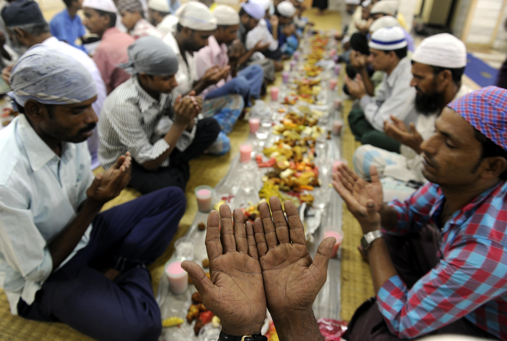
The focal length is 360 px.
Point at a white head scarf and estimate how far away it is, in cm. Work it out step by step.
Location: (50, 78)
Endpoints: (12, 71), (94, 85)
Span in the image = √((94 - 12)² + (85 - 71)²) = 83 px
Real span ≈ 21.8 cm
Depth = focal length · real span / span in the image = 360 · 21.8 / 83 = 94.6 cm
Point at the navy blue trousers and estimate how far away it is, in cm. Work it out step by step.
Location: (242, 84)
Endpoints: (205, 99), (263, 75)
Span in the image = √((263 - 205)² + (99 - 75)²) = 63 px
Real span ≈ 37.5 cm
Depth = focal length · real span / span in the image = 360 · 37.5 / 63 = 214.3 cm
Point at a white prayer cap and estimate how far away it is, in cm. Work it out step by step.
Location: (441, 51)
Endpoints: (415, 50), (466, 52)
Span in the image = √((466 - 415)² + (52 - 50)²) = 51 px
Real span ≈ 19.6 cm
Depth = focal length · real span / span in the image = 360 · 19.6 / 51 = 138.4 cm
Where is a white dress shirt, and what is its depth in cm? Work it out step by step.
Location: (96, 80)
Endpoints: (66, 42), (97, 166)
Span in the image = √((97 - 66)² + (166 - 42)²) = 128 px
Real span ≈ 55.4 cm
Depth = focal length · real span / span in the image = 360 · 55.4 / 128 = 155.8 cm
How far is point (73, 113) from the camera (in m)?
0.994
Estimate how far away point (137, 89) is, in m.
1.368
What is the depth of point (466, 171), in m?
0.863
